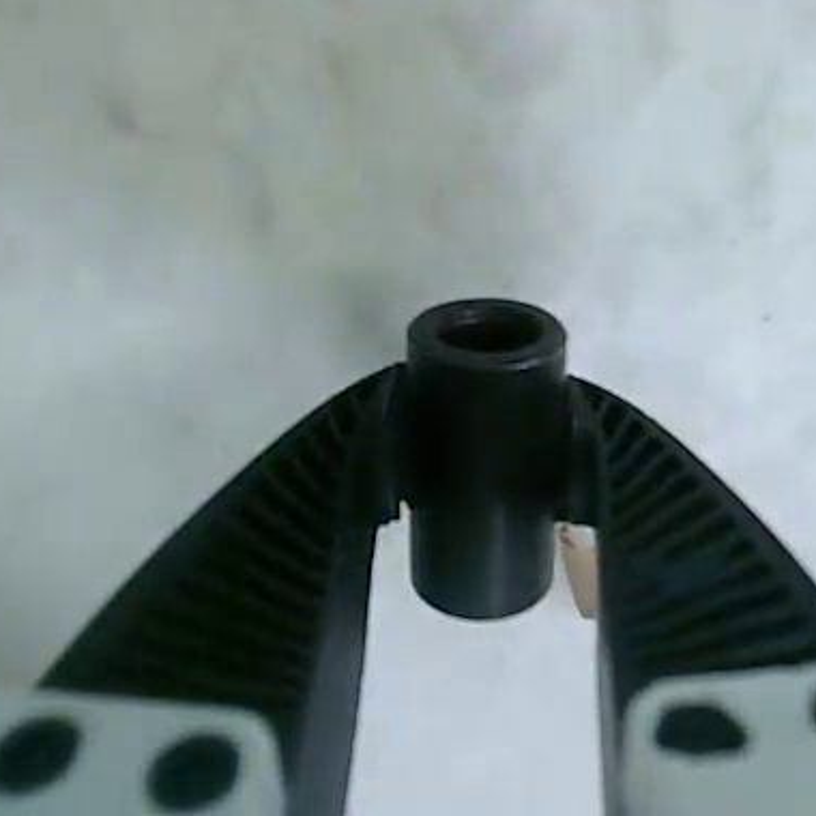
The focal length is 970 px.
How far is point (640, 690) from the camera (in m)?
0.08
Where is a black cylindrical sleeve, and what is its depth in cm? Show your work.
Position in the image: (482, 486)
Opposite edges: (487, 301), (487, 617)
Size in the image = 617 - 301 = 316 px
Actual size: about 4.2 cm
Depth = focal length * actual size / size in the image = 970 * 4.2 / 316 = 12.9 cm
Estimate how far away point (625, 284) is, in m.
0.15
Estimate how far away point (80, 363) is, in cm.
14.8
